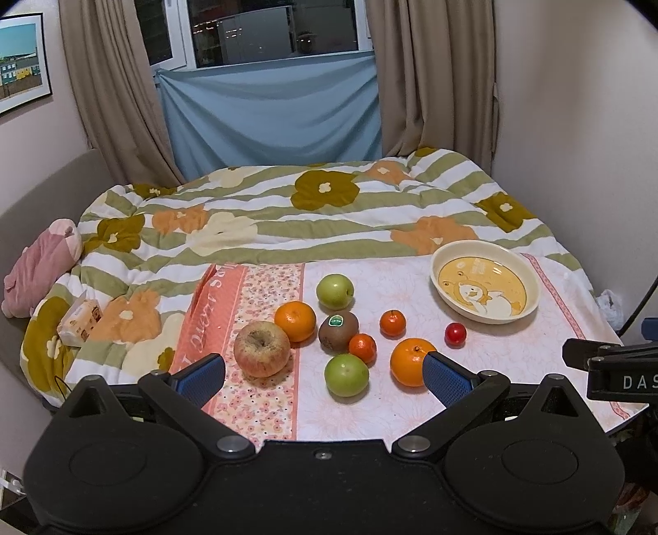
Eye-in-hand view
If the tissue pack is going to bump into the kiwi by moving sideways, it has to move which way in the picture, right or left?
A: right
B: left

A

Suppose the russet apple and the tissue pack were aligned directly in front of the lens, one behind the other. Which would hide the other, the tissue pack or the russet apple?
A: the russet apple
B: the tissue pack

A

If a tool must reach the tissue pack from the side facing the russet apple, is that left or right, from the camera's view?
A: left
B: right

B

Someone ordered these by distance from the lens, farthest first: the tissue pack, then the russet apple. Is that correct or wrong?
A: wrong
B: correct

B

